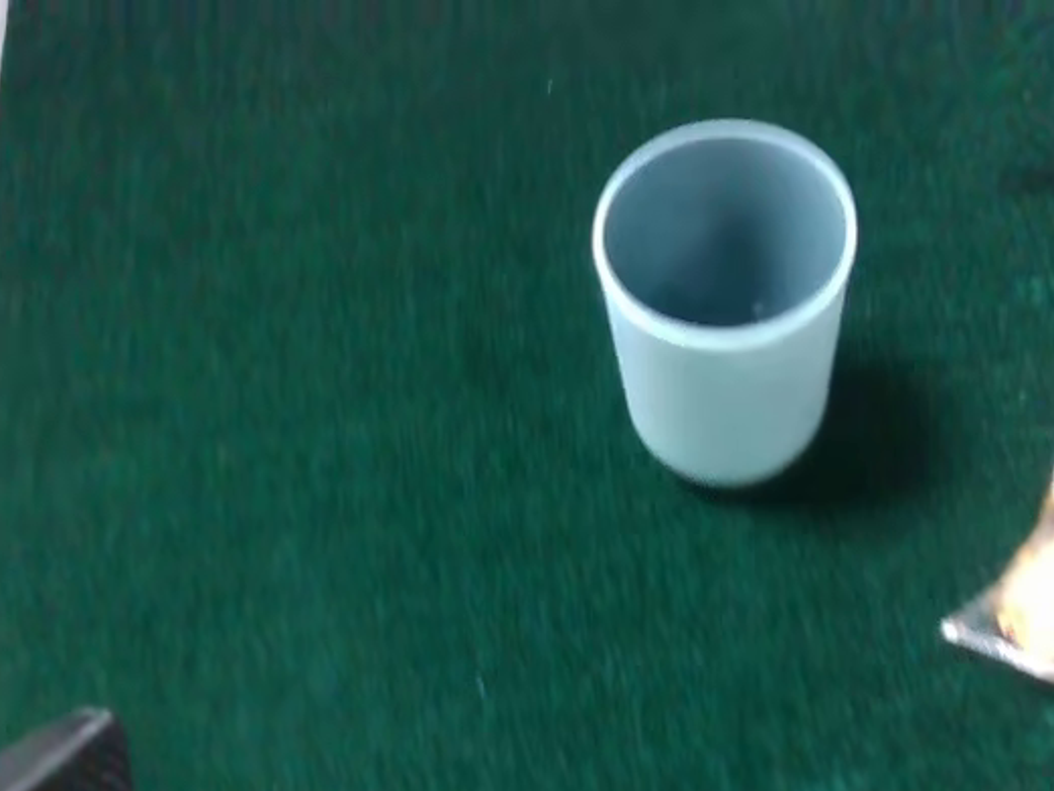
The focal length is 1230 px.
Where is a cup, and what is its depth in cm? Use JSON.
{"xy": [725, 223], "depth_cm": 38.1}
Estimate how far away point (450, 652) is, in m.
0.404
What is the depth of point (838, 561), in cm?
40.5
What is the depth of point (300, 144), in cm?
50.1
